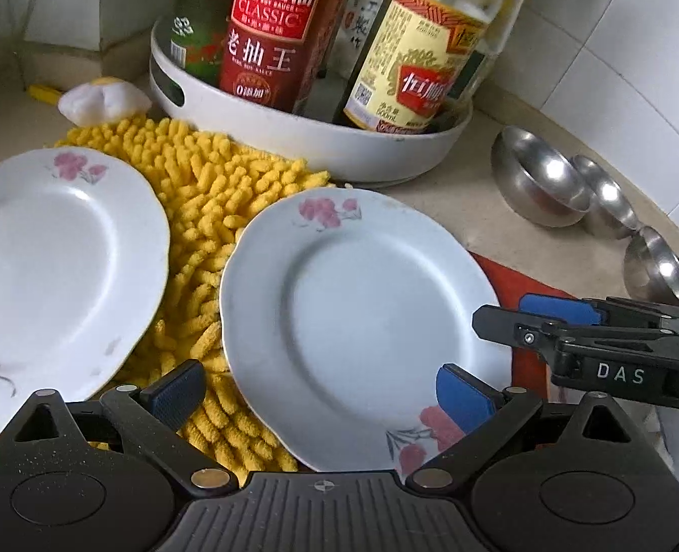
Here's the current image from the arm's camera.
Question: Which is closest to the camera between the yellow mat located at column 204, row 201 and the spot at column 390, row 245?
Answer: the yellow mat located at column 204, row 201

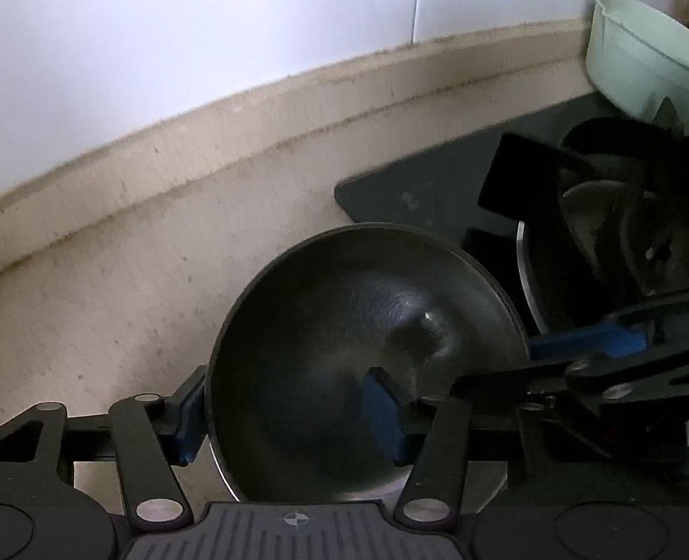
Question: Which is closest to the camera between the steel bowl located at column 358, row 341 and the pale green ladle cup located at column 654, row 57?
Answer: the steel bowl

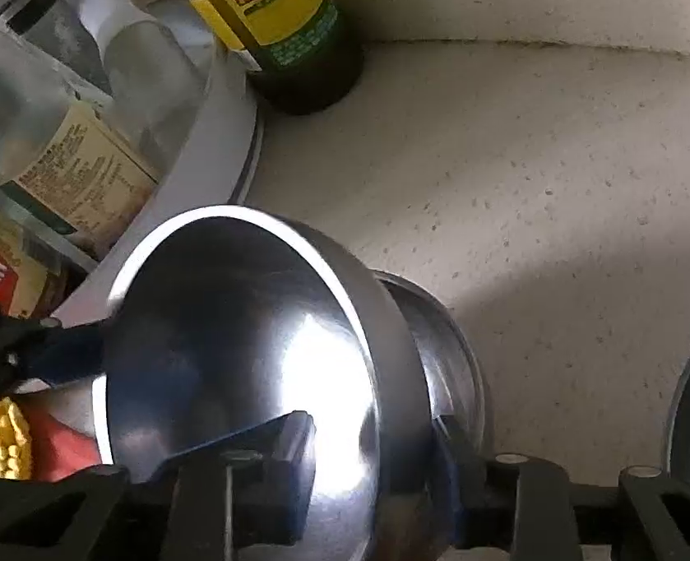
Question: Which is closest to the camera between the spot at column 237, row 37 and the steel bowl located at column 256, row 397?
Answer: the steel bowl located at column 256, row 397

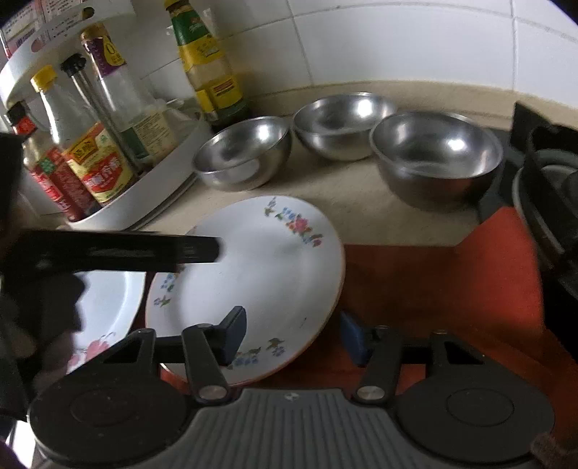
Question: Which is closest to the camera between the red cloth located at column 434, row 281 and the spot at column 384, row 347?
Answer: the spot at column 384, row 347

